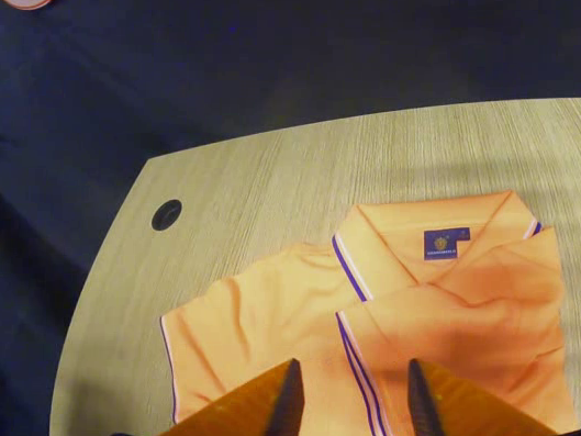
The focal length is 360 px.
Operator: Is the camera closer to the spot at pixel (131, 245) than to the spot at pixel (241, 82)?
Robot: no
Operator: The spot at pixel (131, 245) and the spot at pixel (353, 58): distance? Measure in m.
Robot: 0.42 metres
Operator: Find the real distance, not the image one, between the spot at pixel (421, 290) and the spot at pixel (328, 58). Measure in m.
Robot: 0.28 metres
Operator: What is the Euclidean distance between the spot at pixel (241, 82) and the spot at pixel (208, 182)? Measure in m.
Robot: 0.16 metres
Operator: Estimate the camera's range to the spot at pixel (421, 290). Measure in m.
Robot: 0.25 metres
